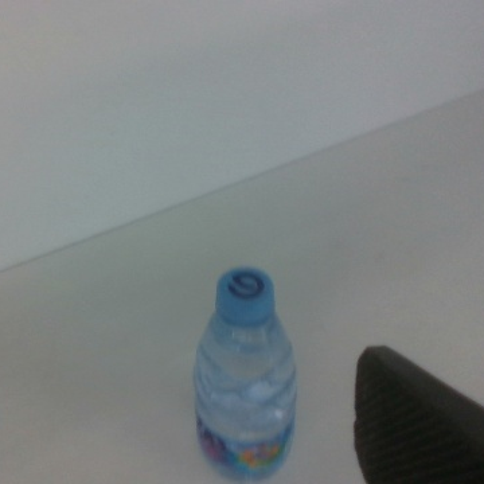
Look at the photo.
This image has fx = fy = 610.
Input: How far does the camera sit from the bottle seen at (244, 365)? Give it in cm.
Output: 36 centimeters
Input: distance left right from fingers to the bottle seen at (244, 365)? Give it in cm.
Output: 5 centimeters to the right
